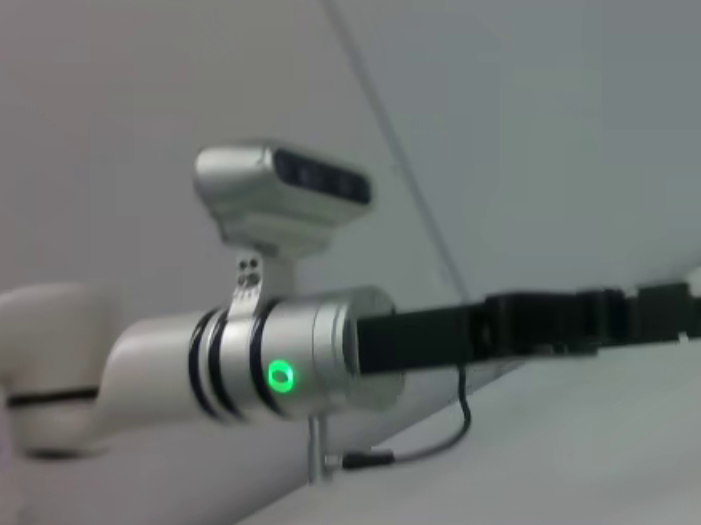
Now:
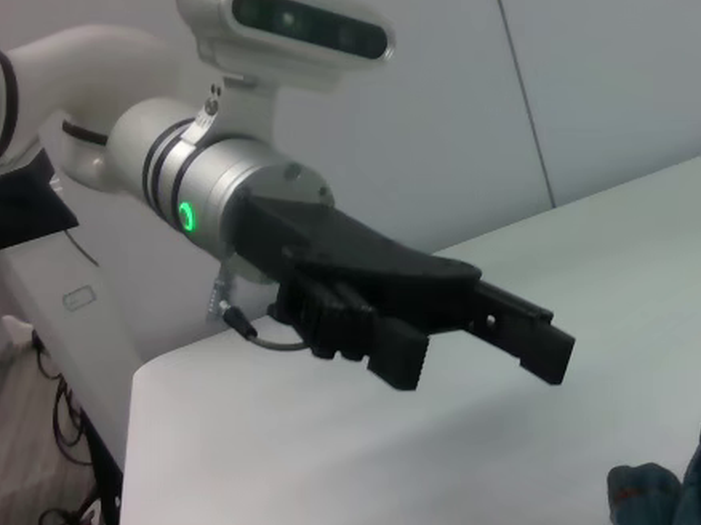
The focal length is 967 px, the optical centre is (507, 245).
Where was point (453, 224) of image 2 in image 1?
[403, 402]
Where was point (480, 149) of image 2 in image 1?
hidden
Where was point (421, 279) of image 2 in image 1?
moved
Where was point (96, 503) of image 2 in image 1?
out of view
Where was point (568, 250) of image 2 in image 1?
[522, 420]
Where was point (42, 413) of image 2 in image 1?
out of view
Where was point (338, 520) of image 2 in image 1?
out of view
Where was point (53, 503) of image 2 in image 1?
out of view
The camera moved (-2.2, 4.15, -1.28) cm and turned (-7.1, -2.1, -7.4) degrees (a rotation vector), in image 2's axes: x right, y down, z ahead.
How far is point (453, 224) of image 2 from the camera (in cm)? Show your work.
In image 1: (403, 402)
Lens distortion: small
Without the rotation = (403, 402) rotated by (7.1, 2.1, 7.4) degrees = (428, 269)
Shift in y = 269 - 224 = 45 px
Pixels from centre = 269 - 245 = 24 px
Depth = (focal length * move down - pixels from centre * move ahead) / shift = (967 * 4.15 - 24 * (-1.28)) / 45 = (4013.05 - (-30.72)) / 45 = 4043.77 / 45 = 89.9 cm
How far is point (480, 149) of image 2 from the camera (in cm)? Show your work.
In image 1: hidden, so can't triangulate
Depth by eye ~ 89.3 cm
